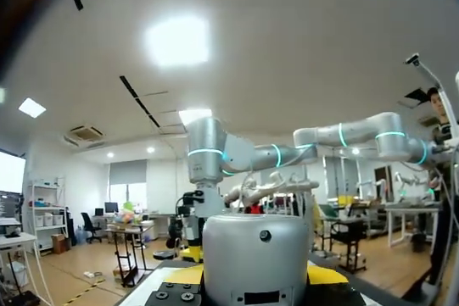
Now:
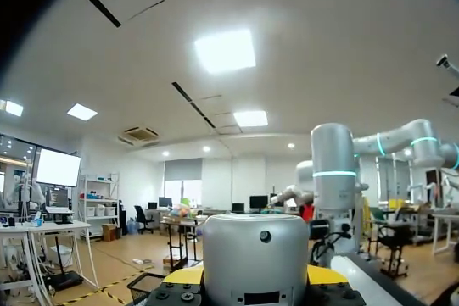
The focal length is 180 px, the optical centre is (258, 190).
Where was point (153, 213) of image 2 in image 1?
[100, 220]
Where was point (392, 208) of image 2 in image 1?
[342, 205]
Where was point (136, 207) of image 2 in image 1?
[82, 214]
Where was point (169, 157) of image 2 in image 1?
[114, 158]
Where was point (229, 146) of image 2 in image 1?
[173, 146]
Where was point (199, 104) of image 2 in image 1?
[145, 101]
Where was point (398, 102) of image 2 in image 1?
[350, 102]
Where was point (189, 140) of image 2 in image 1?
[134, 140]
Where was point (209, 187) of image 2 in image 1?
[153, 190]
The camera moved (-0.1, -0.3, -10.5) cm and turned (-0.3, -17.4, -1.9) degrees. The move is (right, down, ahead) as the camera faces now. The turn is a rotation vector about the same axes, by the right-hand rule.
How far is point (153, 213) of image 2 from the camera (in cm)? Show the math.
Same point in image 1: (100, 220)
Lens distortion: too large to triangulate
Depth ~ 474.0 cm
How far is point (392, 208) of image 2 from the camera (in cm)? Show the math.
Same point in image 1: (342, 205)
Lens distortion: too large to triangulate
Depth ~ 362.0 cm
